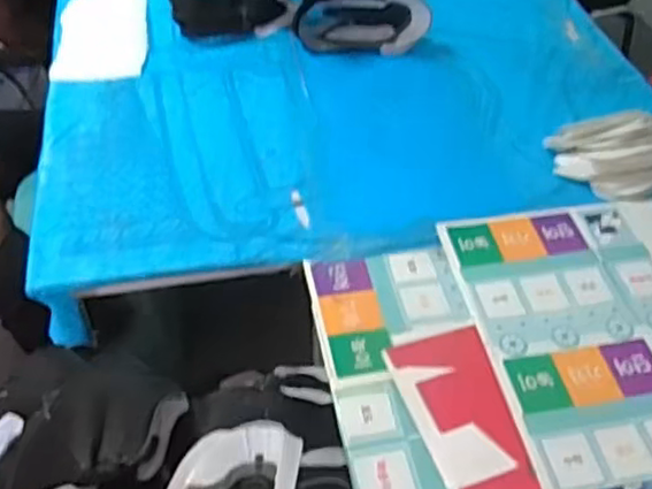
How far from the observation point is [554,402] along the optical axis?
993 millimetres

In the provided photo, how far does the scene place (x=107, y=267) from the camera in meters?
1.16

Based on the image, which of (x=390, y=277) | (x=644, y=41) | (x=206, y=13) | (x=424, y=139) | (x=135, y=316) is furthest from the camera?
(x=644, y=41)

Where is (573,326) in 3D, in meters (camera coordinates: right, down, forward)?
(0.358, 0.118, 1.077)

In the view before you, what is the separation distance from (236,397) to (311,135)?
1.807ft

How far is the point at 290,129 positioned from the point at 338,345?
0.51 meters

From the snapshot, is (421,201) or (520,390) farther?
(421,201)

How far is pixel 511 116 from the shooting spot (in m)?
1.45

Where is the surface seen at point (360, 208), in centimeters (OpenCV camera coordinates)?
(5.8, -6.0, 125.5)

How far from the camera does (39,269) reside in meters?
1.15

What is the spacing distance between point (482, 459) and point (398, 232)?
0.41 metres

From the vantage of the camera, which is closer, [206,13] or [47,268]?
[47,268]

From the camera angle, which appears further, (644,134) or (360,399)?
(644,134)

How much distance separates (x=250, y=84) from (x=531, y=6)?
0.73 m

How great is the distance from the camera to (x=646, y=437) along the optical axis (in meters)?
0.96

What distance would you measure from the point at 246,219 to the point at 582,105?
2.337ft

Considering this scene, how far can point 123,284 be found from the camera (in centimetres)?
117.4

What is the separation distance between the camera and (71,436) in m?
0.95

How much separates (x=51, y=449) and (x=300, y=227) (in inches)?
19.31

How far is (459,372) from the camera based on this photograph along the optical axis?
3.319 ft

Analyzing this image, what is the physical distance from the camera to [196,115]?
143.9cm

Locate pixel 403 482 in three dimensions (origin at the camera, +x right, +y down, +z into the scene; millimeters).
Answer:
(94, 289, 916)

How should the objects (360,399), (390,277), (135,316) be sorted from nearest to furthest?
(360,399)
(390,277)
(135,316)
